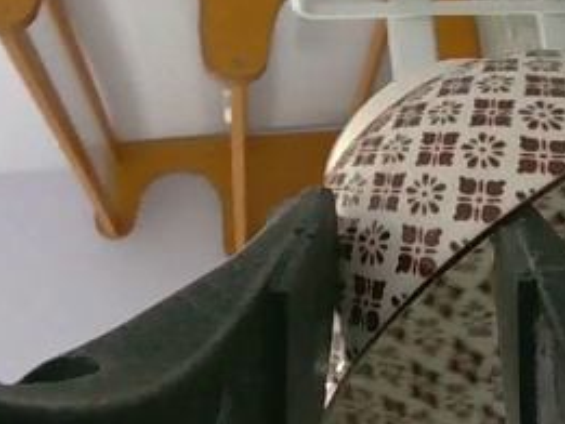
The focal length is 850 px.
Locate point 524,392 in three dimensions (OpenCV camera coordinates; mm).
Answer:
(26, 20, 91)

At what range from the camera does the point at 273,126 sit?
1.004 meters

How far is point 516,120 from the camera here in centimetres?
13.4

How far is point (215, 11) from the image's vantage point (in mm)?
535

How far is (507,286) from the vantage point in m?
0.107

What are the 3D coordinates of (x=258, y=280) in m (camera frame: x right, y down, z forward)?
(-0.002, 0.008, 0.103)

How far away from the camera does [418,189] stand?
13.4 cm

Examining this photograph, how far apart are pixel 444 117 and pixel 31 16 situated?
0.445 meters

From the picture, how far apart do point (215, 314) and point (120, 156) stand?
933 millimetres

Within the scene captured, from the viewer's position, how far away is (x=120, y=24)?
0.758 m

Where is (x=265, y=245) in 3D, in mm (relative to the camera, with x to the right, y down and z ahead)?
(-2, 4, 115)

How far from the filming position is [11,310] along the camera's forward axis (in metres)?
1.019

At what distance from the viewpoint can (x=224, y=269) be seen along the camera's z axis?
11.0cm

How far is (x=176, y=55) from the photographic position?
82.4cm
